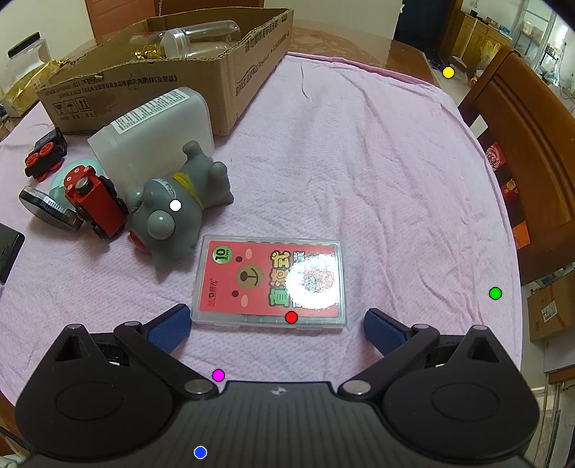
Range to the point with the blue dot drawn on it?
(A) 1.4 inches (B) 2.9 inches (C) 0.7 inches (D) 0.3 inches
(A) 1.4 inches
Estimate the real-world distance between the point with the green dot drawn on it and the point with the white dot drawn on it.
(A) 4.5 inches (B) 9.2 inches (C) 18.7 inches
(B) 9.2 inches
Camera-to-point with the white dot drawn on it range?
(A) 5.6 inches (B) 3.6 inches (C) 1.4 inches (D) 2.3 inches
(A) 5.6 inches
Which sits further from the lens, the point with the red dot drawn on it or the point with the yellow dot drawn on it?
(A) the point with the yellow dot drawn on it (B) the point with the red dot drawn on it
(A) the point with the yellow dot drawn on it
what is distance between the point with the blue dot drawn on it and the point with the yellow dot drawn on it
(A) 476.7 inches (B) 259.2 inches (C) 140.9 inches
(C) 140.9 inches
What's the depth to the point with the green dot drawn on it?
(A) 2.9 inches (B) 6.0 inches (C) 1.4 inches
(B) 6.0 inches
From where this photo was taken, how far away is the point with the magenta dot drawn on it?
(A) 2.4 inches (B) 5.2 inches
(B) 5.2 inches
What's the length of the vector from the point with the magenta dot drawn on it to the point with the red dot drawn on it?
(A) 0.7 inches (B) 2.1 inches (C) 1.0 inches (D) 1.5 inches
(B) 2.1 inches
